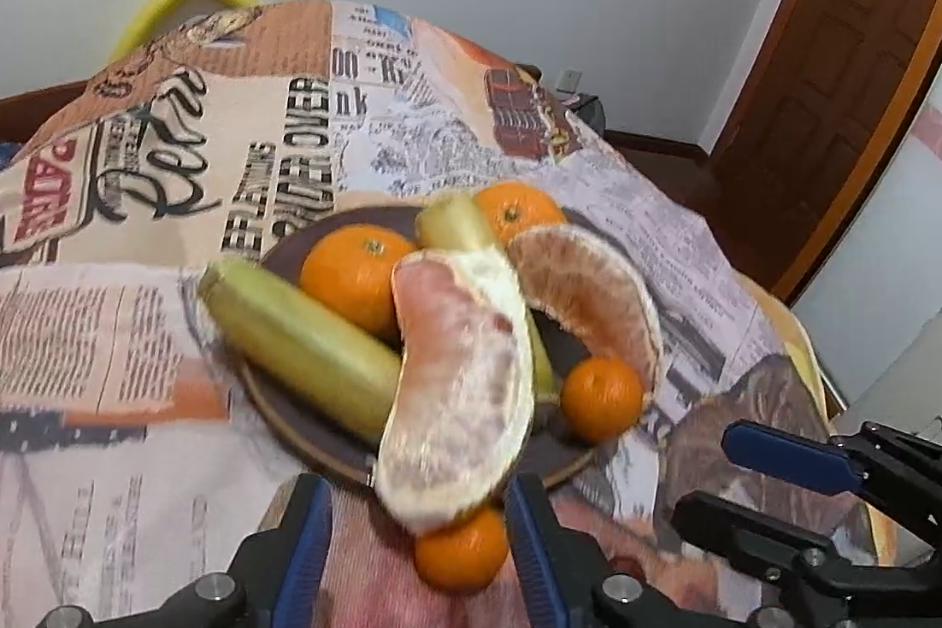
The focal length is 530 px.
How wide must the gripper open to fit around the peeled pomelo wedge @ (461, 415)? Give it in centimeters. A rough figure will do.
5 centimeters.
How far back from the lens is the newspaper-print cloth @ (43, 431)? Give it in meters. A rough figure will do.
0.18 meters.
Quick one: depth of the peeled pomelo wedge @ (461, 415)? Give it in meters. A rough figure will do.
0.18 meters.
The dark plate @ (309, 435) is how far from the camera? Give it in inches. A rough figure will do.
8 inches.
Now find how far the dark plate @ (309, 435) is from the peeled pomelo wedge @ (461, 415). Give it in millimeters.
65 millimeters.
